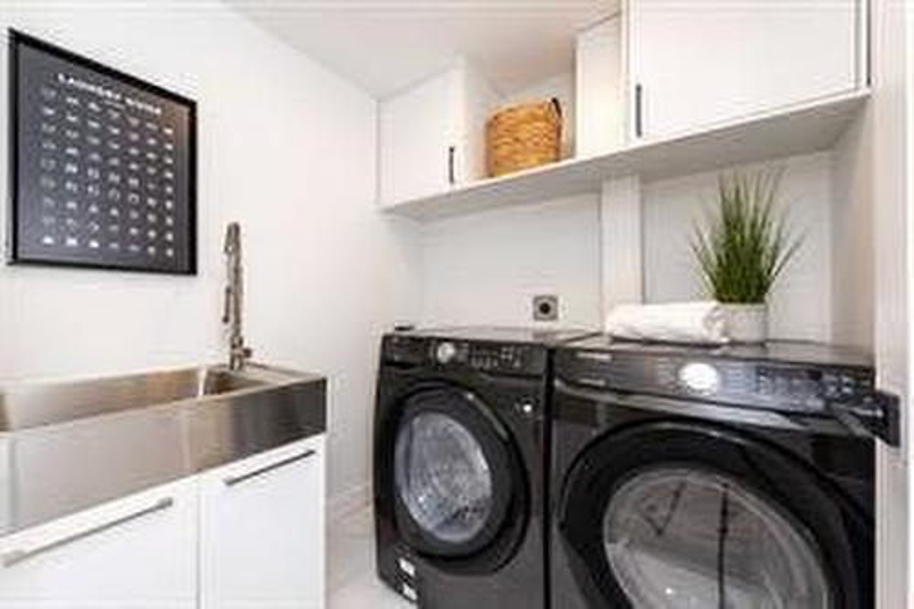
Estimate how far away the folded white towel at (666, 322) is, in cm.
126.7
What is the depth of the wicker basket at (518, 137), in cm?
179.7
